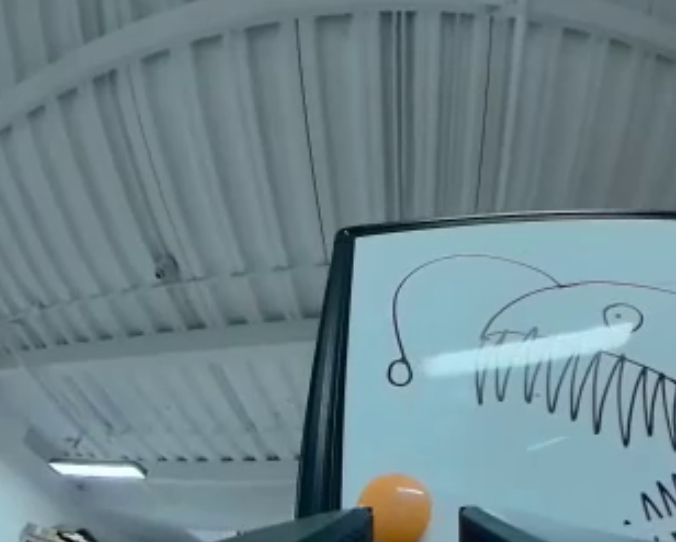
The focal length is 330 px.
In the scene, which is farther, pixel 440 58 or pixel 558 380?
pixel 440 58

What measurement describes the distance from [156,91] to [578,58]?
5.724 ft

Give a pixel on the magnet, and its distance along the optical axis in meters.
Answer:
(393, 507), 0.103 meters

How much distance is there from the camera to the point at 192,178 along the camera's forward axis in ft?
5.05

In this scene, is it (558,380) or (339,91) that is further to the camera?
(339,91)

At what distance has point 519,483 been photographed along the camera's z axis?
0.336ft

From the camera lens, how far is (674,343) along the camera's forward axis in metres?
0.14

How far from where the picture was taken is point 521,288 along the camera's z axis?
0.21 metres

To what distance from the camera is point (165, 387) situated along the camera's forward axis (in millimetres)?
2249

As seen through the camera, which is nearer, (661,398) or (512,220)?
(661,398)

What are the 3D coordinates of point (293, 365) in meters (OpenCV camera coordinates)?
(-0.294, 0.580, 2.037)

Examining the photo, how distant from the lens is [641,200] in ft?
4.37

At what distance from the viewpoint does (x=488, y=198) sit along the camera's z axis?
4.815ft

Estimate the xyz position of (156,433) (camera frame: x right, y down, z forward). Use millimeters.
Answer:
(-1626, 1310, 2558)

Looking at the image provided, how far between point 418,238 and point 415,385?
0.584 ft

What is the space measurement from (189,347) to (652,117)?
2694 mm

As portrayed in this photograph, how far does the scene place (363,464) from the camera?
13.0 cm

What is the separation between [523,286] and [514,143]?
4.626 ft
